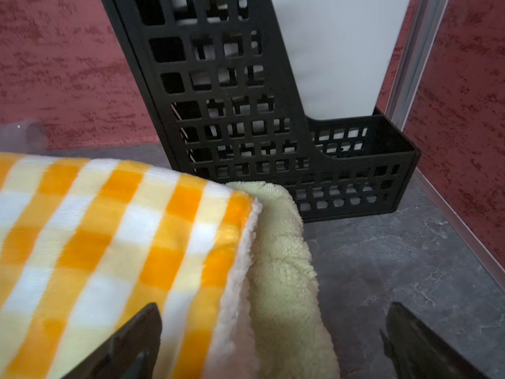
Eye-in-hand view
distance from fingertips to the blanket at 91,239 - 105 mm.
